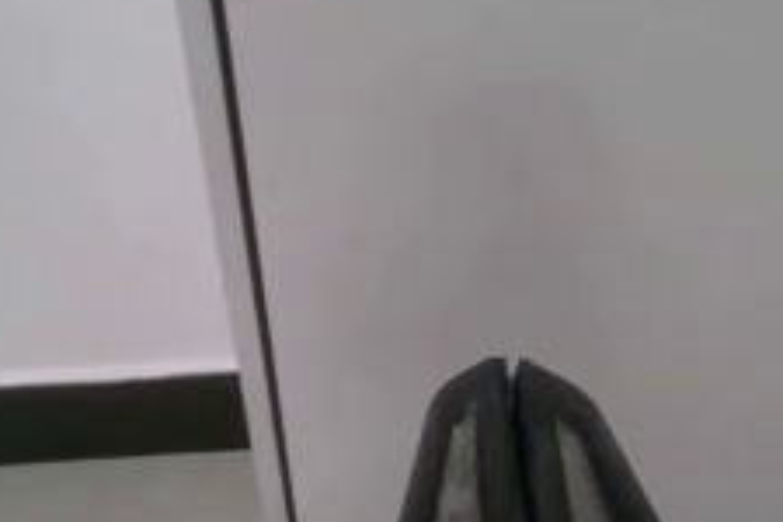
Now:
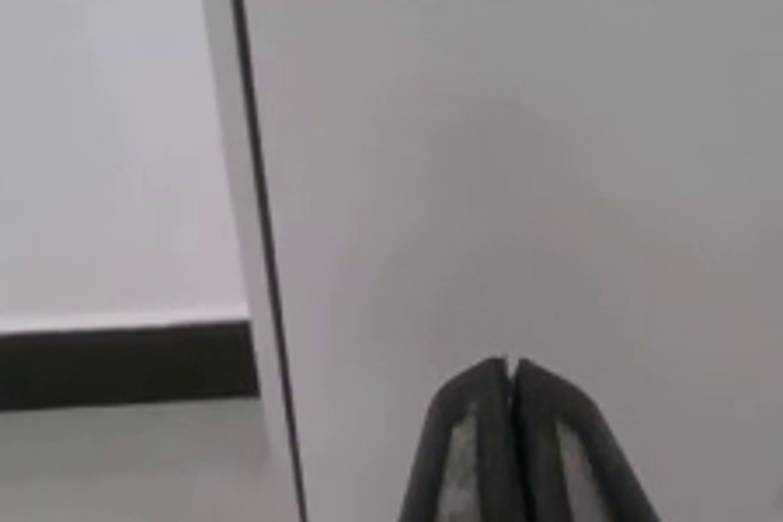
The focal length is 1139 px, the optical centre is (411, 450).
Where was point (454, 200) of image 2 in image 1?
[469, 293]
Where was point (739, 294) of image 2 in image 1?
[776, 383]
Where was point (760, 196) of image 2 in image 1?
out of view
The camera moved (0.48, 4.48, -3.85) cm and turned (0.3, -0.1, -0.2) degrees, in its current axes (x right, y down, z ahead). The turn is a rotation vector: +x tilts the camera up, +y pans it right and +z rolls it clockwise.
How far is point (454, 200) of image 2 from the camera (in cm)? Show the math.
In image 1: (469, 293)
Lens distortion: small
Without the rotation = (469, 293) rotated by (-0.3, 0.1, 0.2) degrees = (471, 299)
Shift in y = 299 − 200 = 99 px
Pixels from centre = 299 − 450 = -151 px
Depth = (focal length × move down − pixels from centre × move ahead) ÷ shift = (1139 × 4.48 − (-151) × (-3.85)) ÷ 99 = (5102.72 − 581.35) ÷ 99 = 4521.37 ÷ 99 = 45.7 cm
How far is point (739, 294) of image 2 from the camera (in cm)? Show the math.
In image 1: (776, 383)
Lens distortion: small
Without the rotation = (776, 383) rotated by (-0.3, 0.1, 0.2) degrees = (778, 390)
Shift in y = 390 − 294 = 96 px
Pixels from centre = 390 − 450 = -60 px
Depth = (focal length × move down − pixels from centre × move ahead) ÷ shift = (1139 × 4.48 − (-60) × (-3.85)) ÷ 96 = (5102.72 − 231) ÷ 96 = 4871.72 ÷ 96 = 50.7 cm
